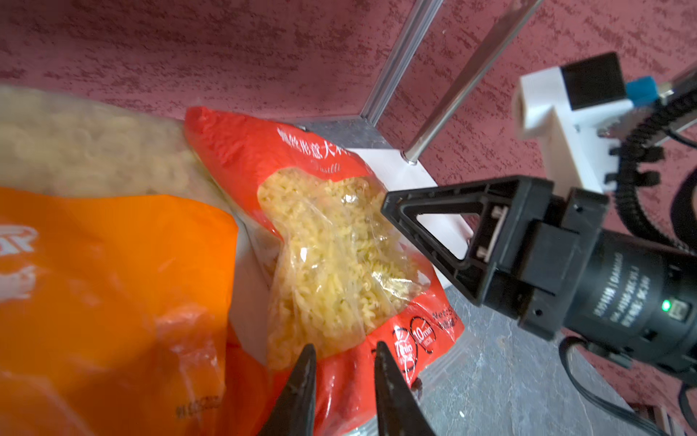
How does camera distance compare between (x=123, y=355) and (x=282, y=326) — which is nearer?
(x=123, y=355)

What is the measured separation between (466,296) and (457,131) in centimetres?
45.3

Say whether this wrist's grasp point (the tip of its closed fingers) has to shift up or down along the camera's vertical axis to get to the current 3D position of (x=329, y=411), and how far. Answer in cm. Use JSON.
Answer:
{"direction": "down", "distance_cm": 2.2}

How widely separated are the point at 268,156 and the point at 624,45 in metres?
0.489

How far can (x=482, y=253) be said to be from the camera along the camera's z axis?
0.416 feet

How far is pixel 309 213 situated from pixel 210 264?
0.190ft

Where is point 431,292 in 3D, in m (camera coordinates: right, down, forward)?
(0.063, 0.053, 0.182)

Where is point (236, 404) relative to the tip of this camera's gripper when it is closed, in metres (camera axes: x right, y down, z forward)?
(-0.045, 0.023, 0.009)

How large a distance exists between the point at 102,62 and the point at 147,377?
0.304m

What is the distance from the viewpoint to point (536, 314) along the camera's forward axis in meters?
0.111

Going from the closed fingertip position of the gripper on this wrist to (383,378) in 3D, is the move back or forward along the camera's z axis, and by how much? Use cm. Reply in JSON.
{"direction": "back", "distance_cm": 1.9}

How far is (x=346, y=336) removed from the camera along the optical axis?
0.117 meters

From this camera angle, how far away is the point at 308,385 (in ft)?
0.242

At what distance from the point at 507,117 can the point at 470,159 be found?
0.297 feet

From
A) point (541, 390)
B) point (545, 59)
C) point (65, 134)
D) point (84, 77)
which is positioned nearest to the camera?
point (65, 134)

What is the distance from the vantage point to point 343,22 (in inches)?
15.15

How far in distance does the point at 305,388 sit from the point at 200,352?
0.056 meters

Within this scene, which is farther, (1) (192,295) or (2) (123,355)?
(1) (192,295)

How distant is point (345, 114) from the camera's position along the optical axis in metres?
0.564

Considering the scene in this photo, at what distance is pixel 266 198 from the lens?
5.53 inches

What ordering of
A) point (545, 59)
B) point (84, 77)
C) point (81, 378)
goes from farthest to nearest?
point (545, 59) > point (84, 77) > point (81, 378)

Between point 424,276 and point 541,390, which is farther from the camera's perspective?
point 541,390

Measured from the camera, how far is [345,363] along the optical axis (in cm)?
10.9

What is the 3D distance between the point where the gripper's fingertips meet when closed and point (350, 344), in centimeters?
2.2

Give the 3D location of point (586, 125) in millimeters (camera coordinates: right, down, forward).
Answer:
(136, -48, 138)

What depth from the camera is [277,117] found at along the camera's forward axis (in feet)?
1.450

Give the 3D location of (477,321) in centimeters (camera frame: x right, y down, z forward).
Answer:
(18.3, 13.6, 34.1)
